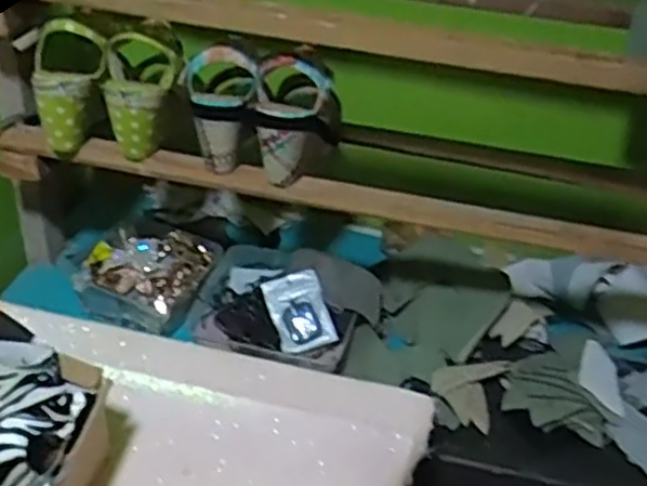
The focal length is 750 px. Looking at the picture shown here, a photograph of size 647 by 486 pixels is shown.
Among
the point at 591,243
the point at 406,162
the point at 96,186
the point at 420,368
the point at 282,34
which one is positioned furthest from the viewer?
the point at 96,186

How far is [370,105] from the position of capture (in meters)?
1.185

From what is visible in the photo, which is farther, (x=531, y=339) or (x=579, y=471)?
(x=531, y=339)

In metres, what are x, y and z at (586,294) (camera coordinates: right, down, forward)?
(0.375, 0.074, 1.070)

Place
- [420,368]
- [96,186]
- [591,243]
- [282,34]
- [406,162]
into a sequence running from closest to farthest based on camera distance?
1. [282,34]
2. [591,243]
3. [420,368]
4. [406,162]
5. [96,186]

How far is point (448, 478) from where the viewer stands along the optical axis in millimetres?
893

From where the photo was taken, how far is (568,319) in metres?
1.037

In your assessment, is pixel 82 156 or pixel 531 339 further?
pixel 531 339

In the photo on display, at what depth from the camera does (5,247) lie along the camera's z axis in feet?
3.350

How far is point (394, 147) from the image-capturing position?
1.015 meters

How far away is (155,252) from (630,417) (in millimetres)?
628

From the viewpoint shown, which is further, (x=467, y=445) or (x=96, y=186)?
(x=96, y=186)

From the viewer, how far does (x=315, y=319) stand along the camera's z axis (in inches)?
36.31

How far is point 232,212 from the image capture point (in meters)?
1.189

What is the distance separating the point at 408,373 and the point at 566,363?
0.209 metres

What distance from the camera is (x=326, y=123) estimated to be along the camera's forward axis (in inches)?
33.51

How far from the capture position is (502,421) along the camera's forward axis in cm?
90.4

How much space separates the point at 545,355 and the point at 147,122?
0.576m

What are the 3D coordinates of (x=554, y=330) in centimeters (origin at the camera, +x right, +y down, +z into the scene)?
(31.2, 11.8, 101.4)

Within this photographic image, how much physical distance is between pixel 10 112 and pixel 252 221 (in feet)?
1.339

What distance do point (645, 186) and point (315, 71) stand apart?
0.419 metres

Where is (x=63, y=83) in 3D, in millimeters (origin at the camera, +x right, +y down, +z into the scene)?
(-270, -165, 782)

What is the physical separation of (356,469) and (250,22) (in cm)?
42.3
